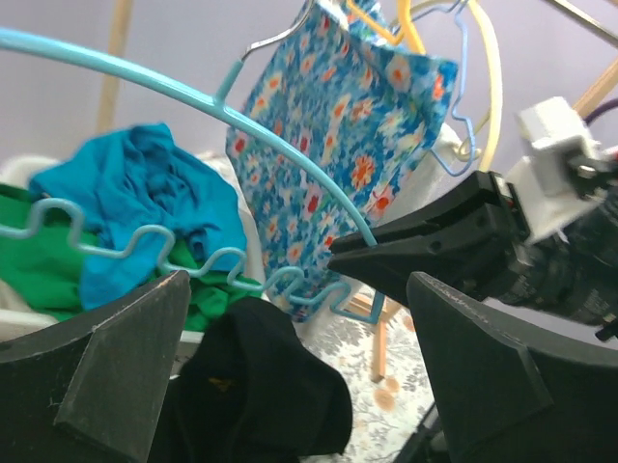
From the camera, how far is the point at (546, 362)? Around 6.6 centimeters.
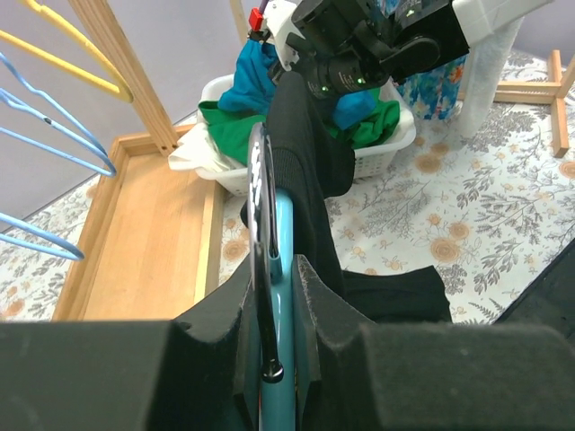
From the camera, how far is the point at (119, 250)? Around 62.2 centimeters.
